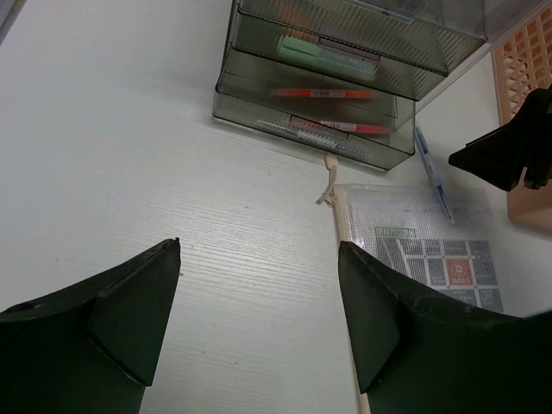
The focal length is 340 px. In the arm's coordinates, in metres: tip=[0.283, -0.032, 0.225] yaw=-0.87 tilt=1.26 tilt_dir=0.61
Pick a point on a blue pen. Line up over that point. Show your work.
Blue pen: at (428, 161)
Where the gripper would land: (206, 297)
Error right in the image ≈ 0.286 m
Error up in the image ≈ 0.190 m
Image right, in the arm's axes = (cos(yaw), sin(yaw)) = (cos(-0.87), sin(-0.87)) = (0.645, -0.764)
Image up, in the arm's axes = (-sin(yaw), cos(yaw)) = (0.764, 0.645)
Move = error right × image right + error up × image up = 0.286 × (0.645, -0.764) + 0.190 × (0.764, 0.645) = (0.330, -0.096) m
Goal = tip + move = (0.283, -0.032) + (0.330, -0.096) = (0.613, -0.128) m
Distance to move = √(0.330² + (-0.096)²) = 0.344 m
Lined up before the move (within 0.02 m)? 0.344 ≥ 0.02, so no
